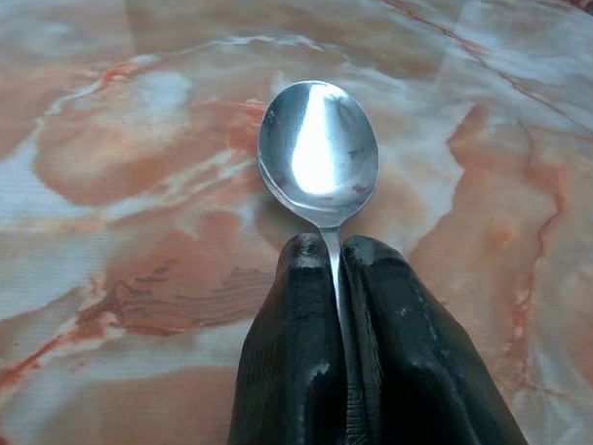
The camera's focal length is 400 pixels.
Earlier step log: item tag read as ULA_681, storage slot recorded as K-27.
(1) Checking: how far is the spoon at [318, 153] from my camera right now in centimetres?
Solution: about 13.7 cm
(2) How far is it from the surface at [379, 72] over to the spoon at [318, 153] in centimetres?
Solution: about 13.0 cm
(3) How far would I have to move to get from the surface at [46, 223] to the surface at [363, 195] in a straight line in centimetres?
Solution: about 10.3 cm
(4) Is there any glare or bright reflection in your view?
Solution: Yes, a bright reflection on the spoon's head.
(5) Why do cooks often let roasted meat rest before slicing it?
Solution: Resting helps the meat keep more of its juices when it is cut.
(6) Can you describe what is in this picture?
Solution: A shiny metal utensil with an oval head is held between two dark gripper fingers over a marble-patterned surface in orange, pink and white.
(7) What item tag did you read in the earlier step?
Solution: ULA_681
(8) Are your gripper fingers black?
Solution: Yes, they are.
